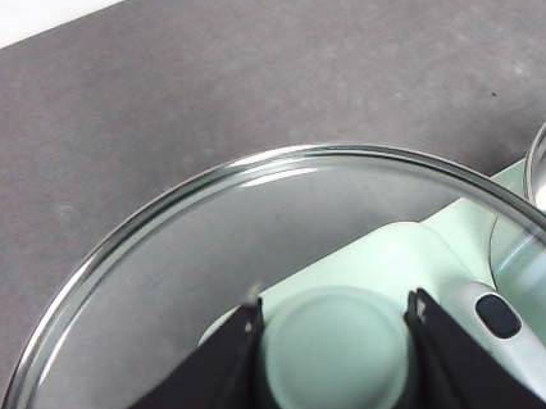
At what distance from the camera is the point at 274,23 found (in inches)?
21.99

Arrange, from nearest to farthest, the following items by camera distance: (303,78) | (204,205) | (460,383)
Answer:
1. (460,383)
2. (204,205)
3. (303,78)

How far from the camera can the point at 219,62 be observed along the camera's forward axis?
0.540 metres

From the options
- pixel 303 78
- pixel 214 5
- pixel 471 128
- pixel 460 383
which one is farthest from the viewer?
pixel 214 5

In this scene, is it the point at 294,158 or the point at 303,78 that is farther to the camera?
the point at 303,78

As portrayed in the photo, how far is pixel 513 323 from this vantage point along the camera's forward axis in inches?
9.75

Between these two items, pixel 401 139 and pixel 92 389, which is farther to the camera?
pixel 401 139

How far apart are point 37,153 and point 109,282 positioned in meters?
0.380

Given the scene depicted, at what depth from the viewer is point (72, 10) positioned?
1.864 ft

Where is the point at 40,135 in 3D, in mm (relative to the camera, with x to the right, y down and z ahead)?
(-194, -59, 515)

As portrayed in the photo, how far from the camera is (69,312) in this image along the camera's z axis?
0.157 m

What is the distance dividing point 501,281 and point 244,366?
0.843 ft

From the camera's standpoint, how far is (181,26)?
565 mm

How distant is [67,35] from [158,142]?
161 millimetres

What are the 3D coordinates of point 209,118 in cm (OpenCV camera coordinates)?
(-5.5, -7.5, 51.0)

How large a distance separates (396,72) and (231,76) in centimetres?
15.1

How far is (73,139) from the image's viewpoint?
0.511 m

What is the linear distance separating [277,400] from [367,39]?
0.489 meters

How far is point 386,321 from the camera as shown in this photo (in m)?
0.104

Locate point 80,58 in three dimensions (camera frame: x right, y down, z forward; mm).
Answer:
(-176, -135, 554)

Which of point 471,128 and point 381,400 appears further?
point 471,128

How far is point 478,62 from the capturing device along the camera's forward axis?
1.694 ft

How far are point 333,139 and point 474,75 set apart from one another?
147 millimetres
